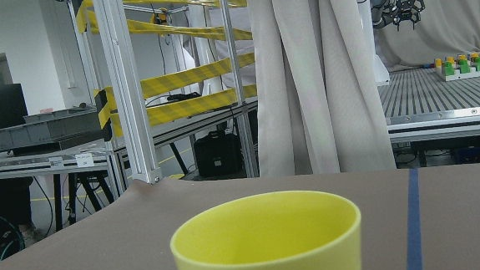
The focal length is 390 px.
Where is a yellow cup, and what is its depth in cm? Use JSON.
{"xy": [270, 265], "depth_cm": 12.6}
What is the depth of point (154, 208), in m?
0.497
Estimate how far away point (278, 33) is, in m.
1.022
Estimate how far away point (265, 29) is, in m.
1.023
